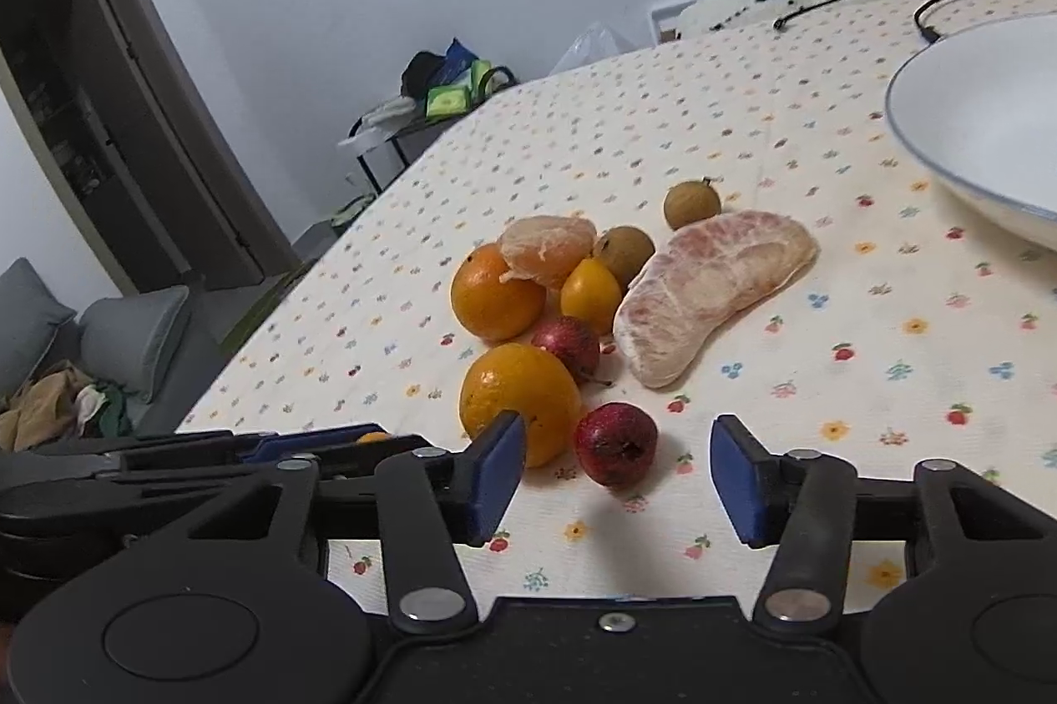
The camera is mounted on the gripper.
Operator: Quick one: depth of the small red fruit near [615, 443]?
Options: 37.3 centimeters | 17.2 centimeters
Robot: 17.2 centimeters
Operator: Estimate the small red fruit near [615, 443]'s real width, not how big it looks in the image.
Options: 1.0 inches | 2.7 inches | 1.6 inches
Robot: 1.0 inches
